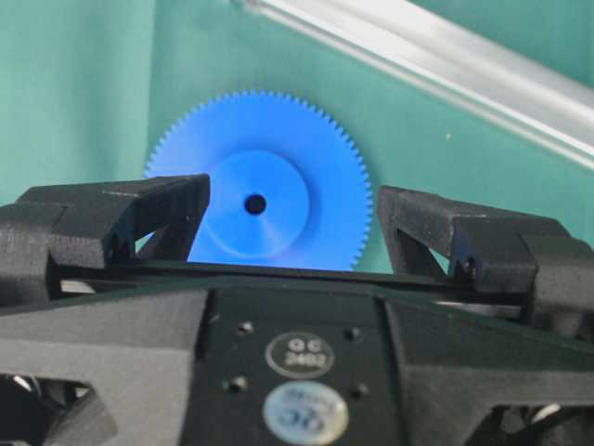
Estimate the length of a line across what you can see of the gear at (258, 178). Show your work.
Physical size ≈ 10.8 cm
Edges: (145, 172), (370, 184)
Apparent size = √((370 − 145)² + (184 − 172)²) = 225 px
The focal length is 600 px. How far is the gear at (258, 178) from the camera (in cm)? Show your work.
Depth = focal length × physical size ÷ apparent size = 600 × 10.8 ÷ 225 = 28.8 cm
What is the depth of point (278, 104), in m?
0.287
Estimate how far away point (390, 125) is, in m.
0.290
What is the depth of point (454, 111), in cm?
28.5
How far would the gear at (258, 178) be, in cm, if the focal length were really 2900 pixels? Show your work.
Depth = focal length × physical size ÷ apparent size = 2900 × 10.8 ÷ 225 = 139.2 cm
